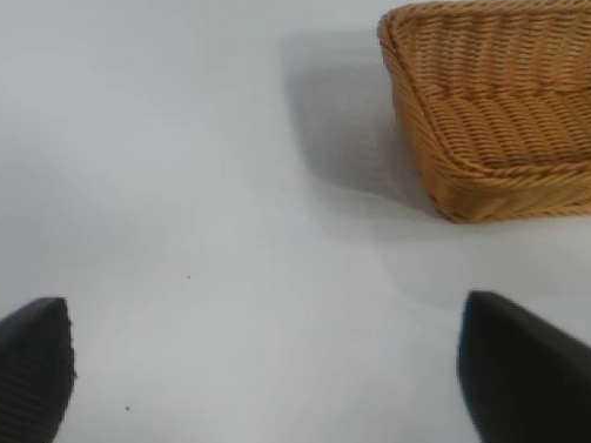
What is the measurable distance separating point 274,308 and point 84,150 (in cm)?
20.8

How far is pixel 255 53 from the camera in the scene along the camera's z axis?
0.579 meters

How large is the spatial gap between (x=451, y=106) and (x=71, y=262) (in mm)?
340

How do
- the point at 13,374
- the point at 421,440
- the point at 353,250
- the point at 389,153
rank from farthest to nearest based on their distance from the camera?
the point at 389,153 → the point at 353,250 → the point at 421,440 → the point at 13,374

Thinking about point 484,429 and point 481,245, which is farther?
point 481,245

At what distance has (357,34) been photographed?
0.610 m

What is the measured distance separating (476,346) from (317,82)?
468mm

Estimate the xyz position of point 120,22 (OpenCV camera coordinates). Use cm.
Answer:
(-17.2, -19.6, 59.0)

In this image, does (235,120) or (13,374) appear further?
(235,120)

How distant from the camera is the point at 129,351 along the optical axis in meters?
0.385

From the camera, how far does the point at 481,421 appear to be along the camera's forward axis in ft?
0.385

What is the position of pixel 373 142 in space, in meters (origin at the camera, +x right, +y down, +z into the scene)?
(0.066, -0.067, 0.519)

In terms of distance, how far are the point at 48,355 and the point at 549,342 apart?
0.281ft

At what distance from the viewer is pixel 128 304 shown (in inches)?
15.95

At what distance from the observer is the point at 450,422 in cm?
37.7

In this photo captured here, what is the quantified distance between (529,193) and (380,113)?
0.175 meters

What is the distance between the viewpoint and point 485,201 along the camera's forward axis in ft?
1.372

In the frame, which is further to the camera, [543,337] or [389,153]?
[389,153]

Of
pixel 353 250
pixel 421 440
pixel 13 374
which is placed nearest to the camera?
pixel 13 374

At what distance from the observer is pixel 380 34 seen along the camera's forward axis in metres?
0.477

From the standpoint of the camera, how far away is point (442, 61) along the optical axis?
20.74 inches

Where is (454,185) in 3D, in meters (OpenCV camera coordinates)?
(0.105, -0.024, 0.406)
